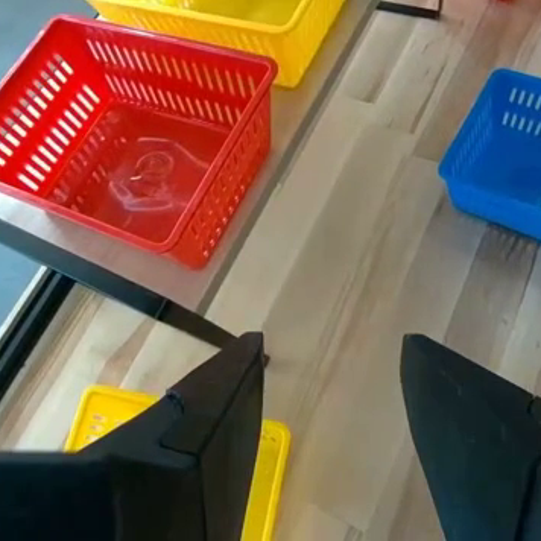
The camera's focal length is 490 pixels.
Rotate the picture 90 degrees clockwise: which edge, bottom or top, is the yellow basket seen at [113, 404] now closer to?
top
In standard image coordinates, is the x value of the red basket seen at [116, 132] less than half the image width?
yes
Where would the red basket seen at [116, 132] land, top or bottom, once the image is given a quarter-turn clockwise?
top
